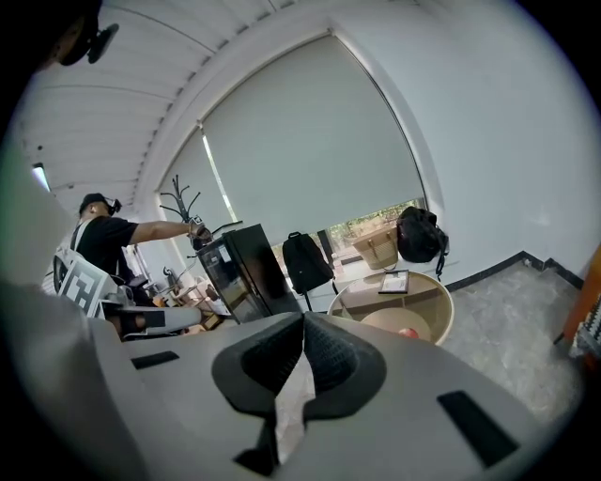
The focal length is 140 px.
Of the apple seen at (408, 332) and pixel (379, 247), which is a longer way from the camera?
pixel (379, 247)

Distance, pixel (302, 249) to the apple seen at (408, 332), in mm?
1000

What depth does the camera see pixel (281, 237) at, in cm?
146.9

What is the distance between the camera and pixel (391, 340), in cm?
6.1

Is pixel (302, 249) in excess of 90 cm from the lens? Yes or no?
yes

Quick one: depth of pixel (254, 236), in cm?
112.8

